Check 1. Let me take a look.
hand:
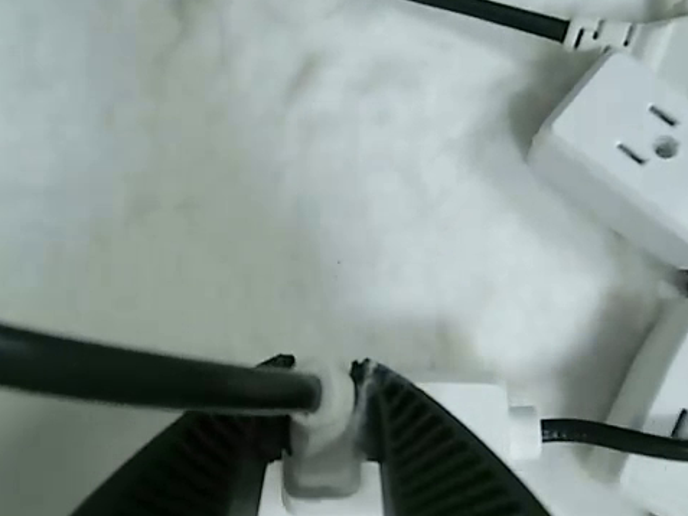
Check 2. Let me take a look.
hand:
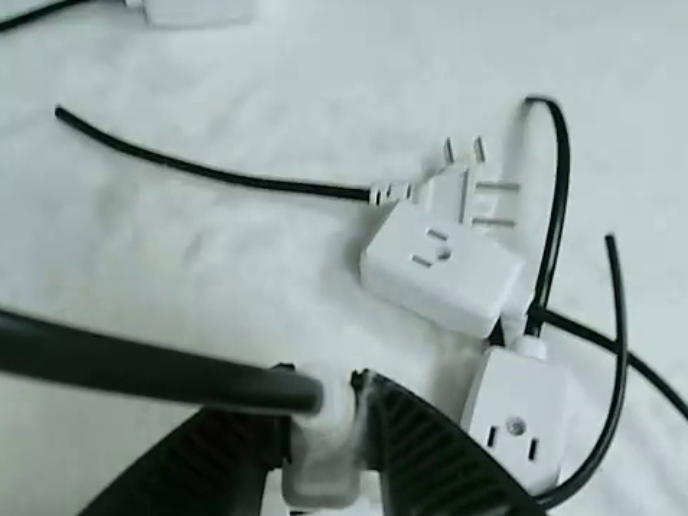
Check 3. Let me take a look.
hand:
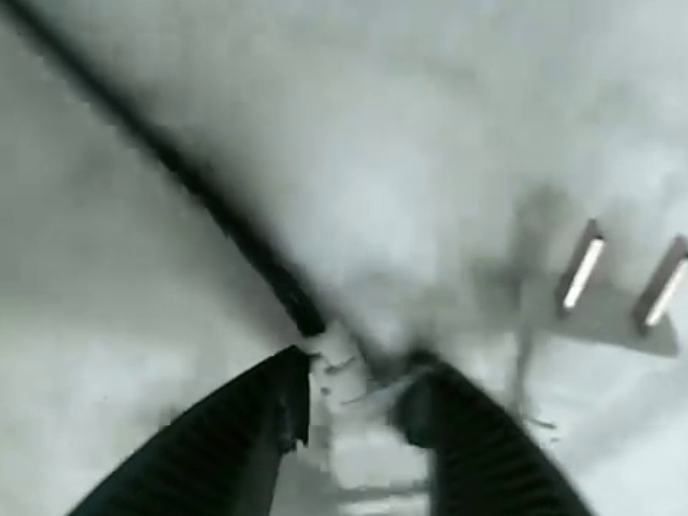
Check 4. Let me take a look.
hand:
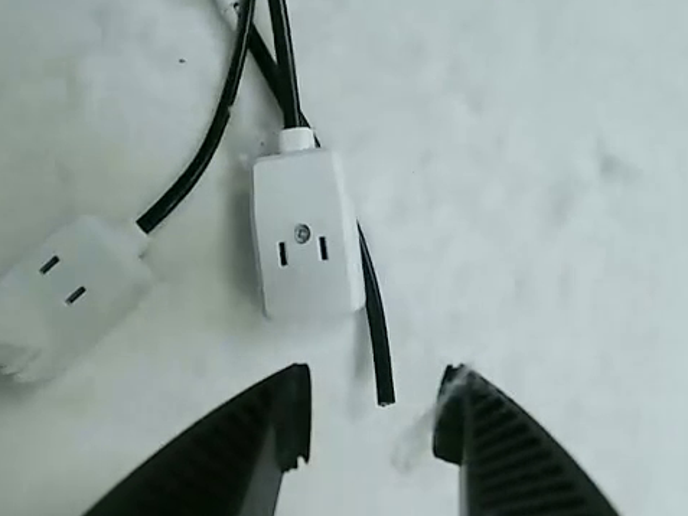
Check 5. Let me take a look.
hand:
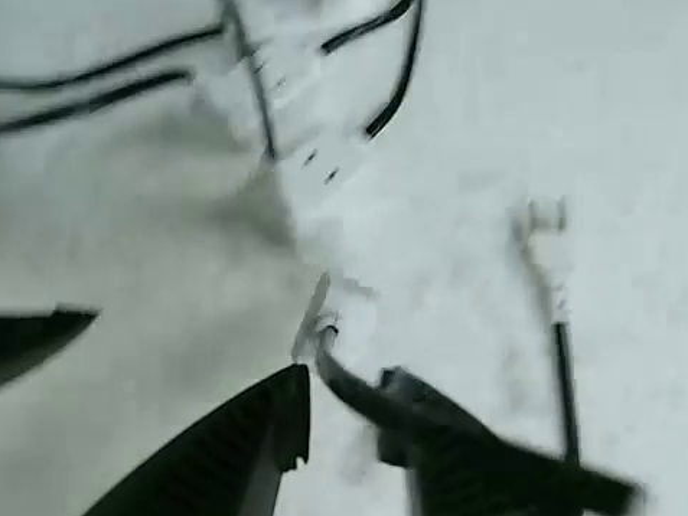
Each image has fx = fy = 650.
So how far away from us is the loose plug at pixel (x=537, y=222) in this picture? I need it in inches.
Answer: Roughly 11.1 inches.
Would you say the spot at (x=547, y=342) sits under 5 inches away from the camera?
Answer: No.
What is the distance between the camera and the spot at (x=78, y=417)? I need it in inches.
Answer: Roughly 10.2 inches.
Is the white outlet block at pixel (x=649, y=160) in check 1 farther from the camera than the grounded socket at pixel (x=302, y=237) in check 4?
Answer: No.
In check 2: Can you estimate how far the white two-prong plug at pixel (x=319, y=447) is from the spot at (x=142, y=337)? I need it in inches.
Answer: Roughly 4.5 inches.
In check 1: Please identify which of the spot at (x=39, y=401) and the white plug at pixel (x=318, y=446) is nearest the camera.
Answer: The white plug at pixel (x=318, y=446).
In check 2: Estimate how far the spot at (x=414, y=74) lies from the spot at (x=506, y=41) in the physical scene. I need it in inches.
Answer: Roughly 2.0 inches.
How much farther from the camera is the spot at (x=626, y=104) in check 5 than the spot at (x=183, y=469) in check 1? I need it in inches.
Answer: 7.9 inches.
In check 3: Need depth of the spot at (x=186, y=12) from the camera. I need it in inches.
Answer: Roughly 3.7 inches.
